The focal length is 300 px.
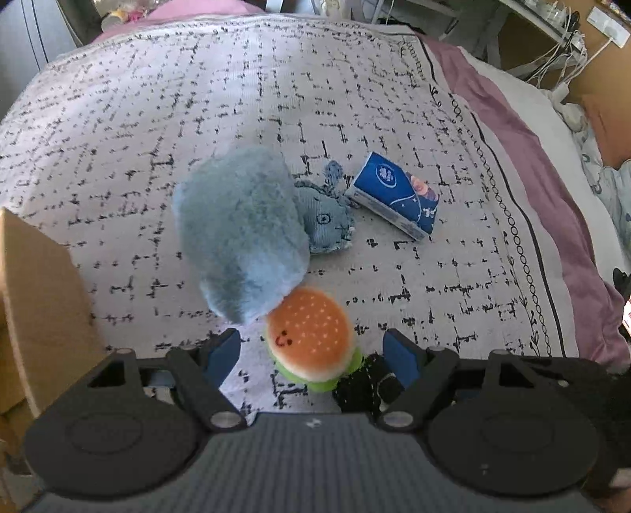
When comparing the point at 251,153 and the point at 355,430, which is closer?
the point at 355,430

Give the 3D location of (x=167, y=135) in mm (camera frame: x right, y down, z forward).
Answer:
(-142, -124, 243)

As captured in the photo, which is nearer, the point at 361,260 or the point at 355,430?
the point at 355,430

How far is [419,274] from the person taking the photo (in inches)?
8.63

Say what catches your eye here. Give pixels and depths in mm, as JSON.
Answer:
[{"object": "burger plush", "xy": [311, 333], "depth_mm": 141}, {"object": "small blue stitched toy", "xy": [327, 220], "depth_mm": 202}, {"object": "blue tissue pack", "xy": [398, 195], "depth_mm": 213}, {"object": "bed", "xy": [394, 276], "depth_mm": 214}, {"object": "fluffy blue plush", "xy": [241, 233], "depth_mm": 132}]

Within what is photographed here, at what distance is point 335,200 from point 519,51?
1.164 metres

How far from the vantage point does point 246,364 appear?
0.174m

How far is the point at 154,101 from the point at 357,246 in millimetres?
282

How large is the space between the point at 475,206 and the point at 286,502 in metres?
0.301

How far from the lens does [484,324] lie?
0.214 meters

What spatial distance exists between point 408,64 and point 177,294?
0.474 meters

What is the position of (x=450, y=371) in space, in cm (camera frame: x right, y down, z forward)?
(4.2, 3.3, 7.8)

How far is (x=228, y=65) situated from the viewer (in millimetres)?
306

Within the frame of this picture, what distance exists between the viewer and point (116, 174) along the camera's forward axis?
0.219 meters

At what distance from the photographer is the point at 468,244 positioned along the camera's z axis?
0.246 meters

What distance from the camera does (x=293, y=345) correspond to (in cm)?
14.0

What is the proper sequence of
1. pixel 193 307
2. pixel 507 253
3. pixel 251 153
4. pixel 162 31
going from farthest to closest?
pixel 162 31, pixel 507 253, pixel 193 307, pixel 251 153

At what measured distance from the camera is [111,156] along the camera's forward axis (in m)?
0.227
